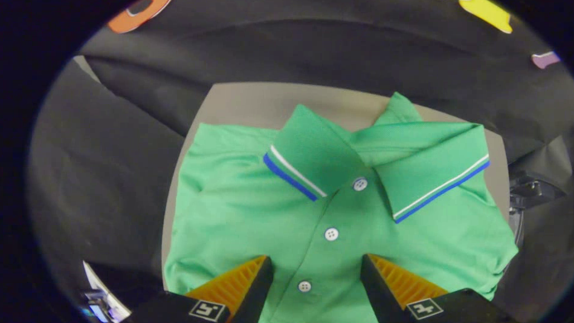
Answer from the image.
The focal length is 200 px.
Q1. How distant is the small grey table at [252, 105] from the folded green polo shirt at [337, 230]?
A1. Approximately 12.4 centimeters

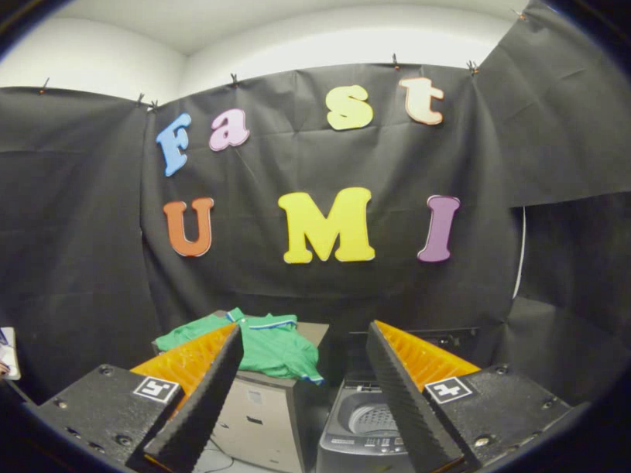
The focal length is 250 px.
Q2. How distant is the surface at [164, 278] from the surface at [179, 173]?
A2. Approximately 61.3 centimeters

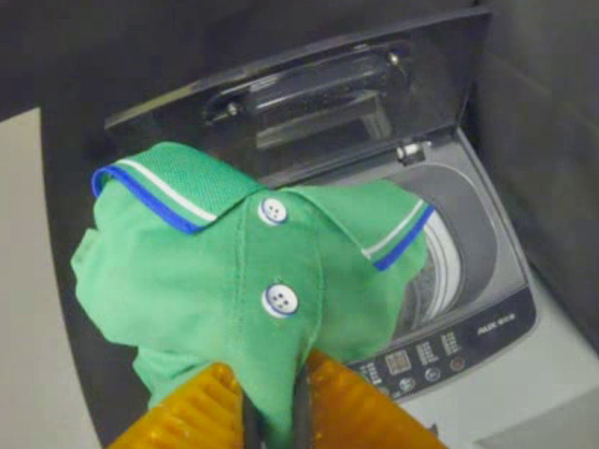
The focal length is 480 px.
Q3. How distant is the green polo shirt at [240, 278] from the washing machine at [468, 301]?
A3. Approximately 46.5 centimeters

